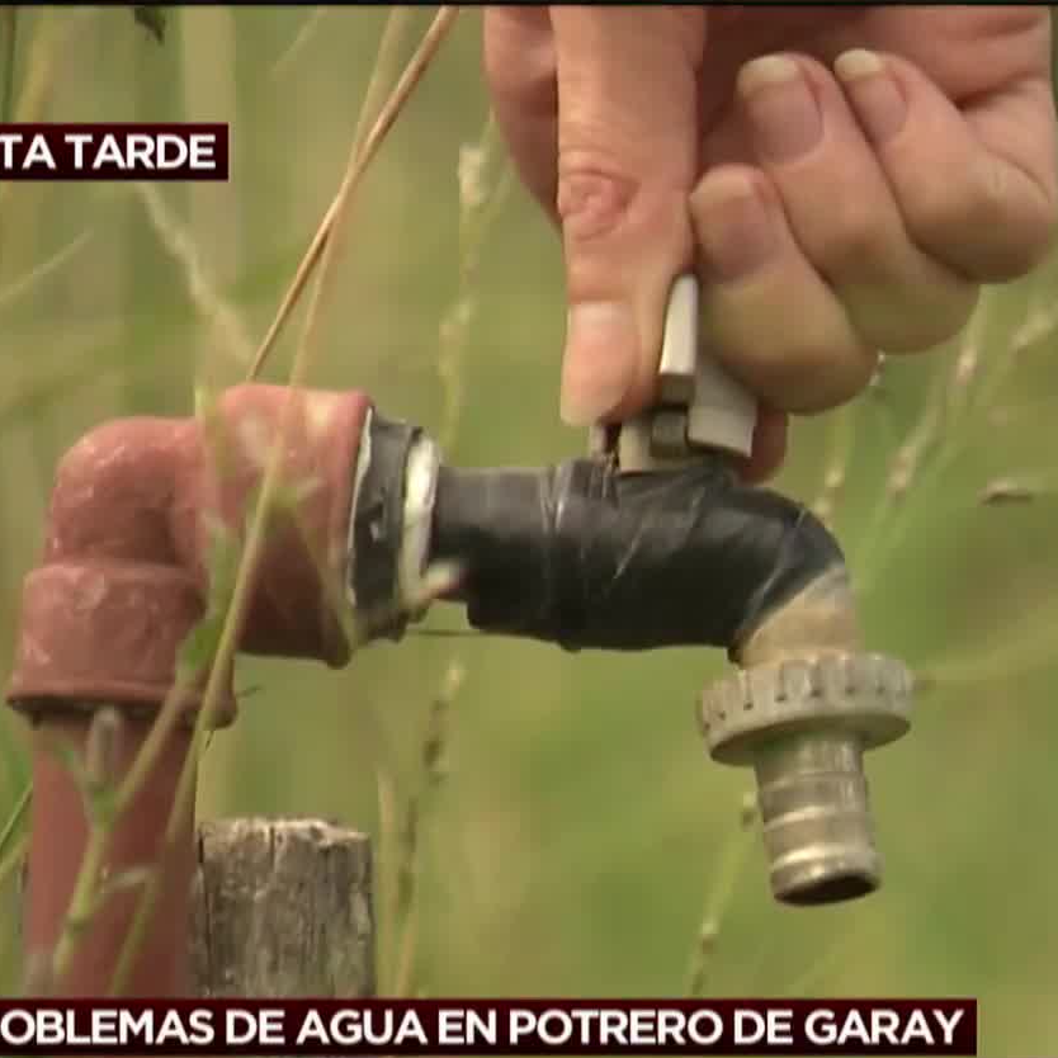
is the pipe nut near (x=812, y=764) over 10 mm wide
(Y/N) Y.
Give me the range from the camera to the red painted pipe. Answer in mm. 673 mm.
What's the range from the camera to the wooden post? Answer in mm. 690 mm.
